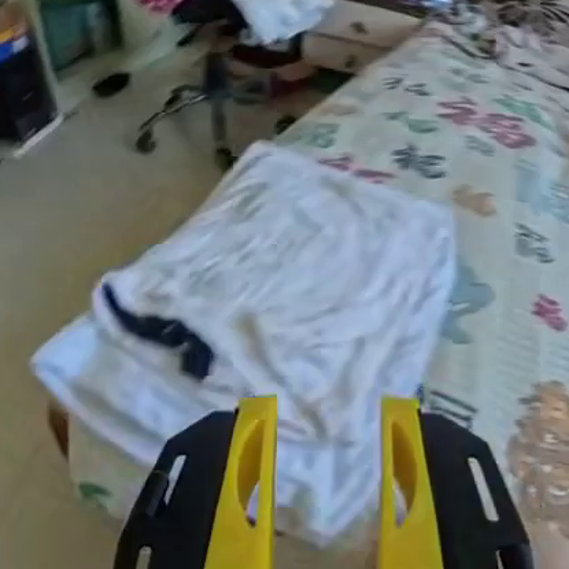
- If I'm looking through this camera, how far away is point (357, 206), in centimetres? Number only.
= 49.9
- If you measured from the camera, would point (178, 124) or point (119, 214) be closer?
= point (119, 214)
- How far back is point (328, 174) relative to point (300, 358), as seen by the camera, in centimetres? Number only.
= 19.0
- Which sits further from the lens, point (405, 110) or point (380, 381)?
= point (405, 110)
- Please give distance of point (178, 124) from point (119, 214). Use centimetres. Number only.
= 67.5
- What distance separates point (380, 381) from point (405, 110), in centimetres? Number only.
= 69.9
